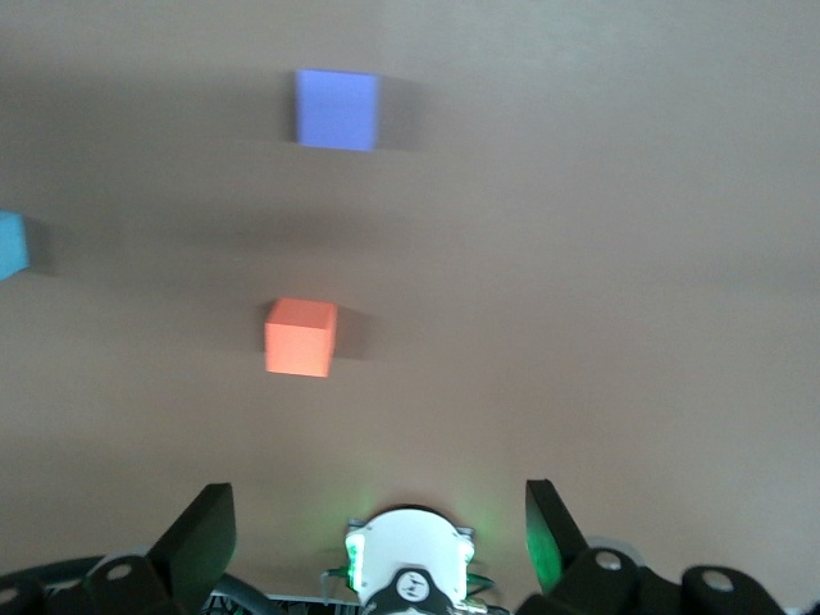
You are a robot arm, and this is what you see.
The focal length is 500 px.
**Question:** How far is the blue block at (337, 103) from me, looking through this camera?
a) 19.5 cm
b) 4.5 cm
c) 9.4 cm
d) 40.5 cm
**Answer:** d) 40.5 cm

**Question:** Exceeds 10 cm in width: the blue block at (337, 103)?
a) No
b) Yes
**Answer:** a) No

